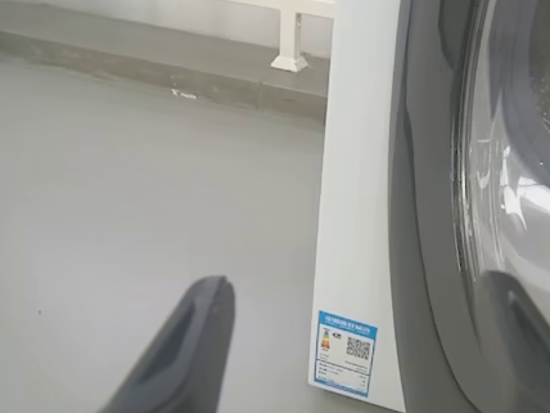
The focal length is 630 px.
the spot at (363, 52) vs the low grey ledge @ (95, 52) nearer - the spot at (363, 52)
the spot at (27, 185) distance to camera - 1095 millimeters
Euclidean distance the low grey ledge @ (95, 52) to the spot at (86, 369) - 880 millimeters
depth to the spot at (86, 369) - 757 millimeters
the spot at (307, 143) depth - 1228 millimeters
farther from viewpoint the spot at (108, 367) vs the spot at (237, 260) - the spot at (237, 260)
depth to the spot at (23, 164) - 1156 millimeters
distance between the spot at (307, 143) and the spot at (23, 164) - 510 millimeters
